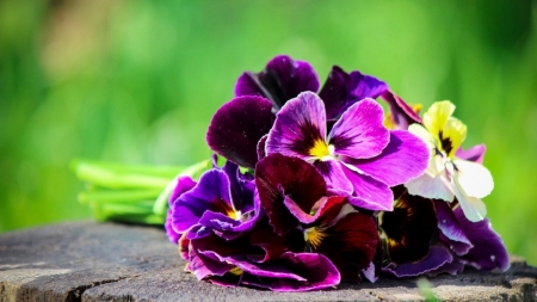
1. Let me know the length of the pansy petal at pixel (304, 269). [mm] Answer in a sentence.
At full length, the pansy petal at pixel (304, 269) measures close to 32mm.
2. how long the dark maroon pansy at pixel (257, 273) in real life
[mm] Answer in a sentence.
The estimated length of the dark maroon pansy at pixel (257, 273) is 54mm.
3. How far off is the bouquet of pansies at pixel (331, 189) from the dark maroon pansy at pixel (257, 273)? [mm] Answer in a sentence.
A straight line from the dark maroon pansy at pixel (257, 273) to the bouquet of pansies at pixel (331, 189) would be 38mm long.
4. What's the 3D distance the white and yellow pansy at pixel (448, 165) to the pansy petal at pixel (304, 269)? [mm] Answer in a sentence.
The direct distance between the white and yellow pansy at pixel (448, 165) and the pansy petal at pixel (304, 269) works out to 70mm.
